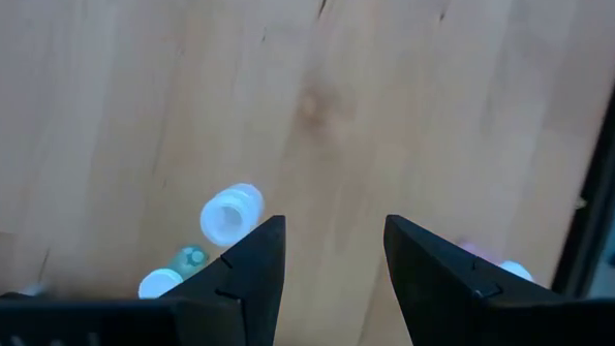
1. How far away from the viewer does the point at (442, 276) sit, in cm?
Approximately 6.8 cm
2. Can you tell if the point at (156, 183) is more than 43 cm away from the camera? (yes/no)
No
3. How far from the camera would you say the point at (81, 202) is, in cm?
Approximately 25.6 cm
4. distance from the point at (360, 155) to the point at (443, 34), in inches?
Approximately 4.4 in
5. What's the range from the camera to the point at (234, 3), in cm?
Approximately 24.7 cm
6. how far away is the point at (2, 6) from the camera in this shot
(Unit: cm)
Approximately 24.2 cm
